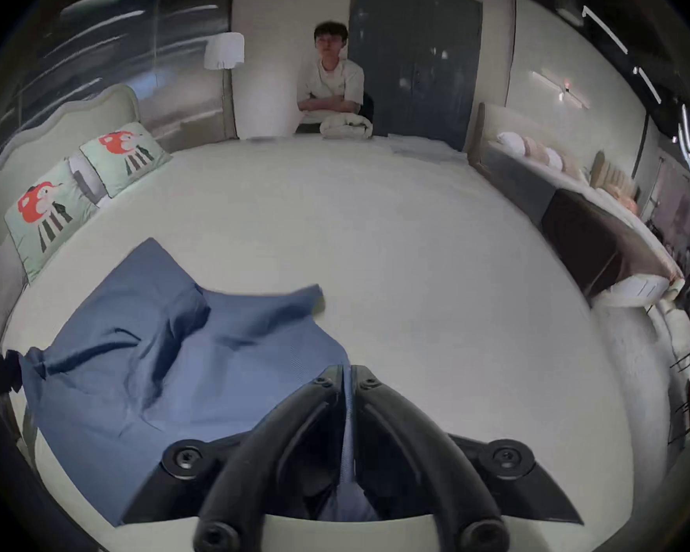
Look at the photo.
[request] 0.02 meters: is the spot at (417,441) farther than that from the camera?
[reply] Yes.
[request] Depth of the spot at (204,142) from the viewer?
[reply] The spot at (204,142) sits about 1.679 meters away.
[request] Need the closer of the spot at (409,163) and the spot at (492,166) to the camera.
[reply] The nearer one is the spot at (409,163).
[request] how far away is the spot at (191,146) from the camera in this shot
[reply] Maybe 1.528 meters.
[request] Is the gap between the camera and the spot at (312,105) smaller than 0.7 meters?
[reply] No.
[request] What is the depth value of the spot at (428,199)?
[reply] I'd estimate 0.423 meters.
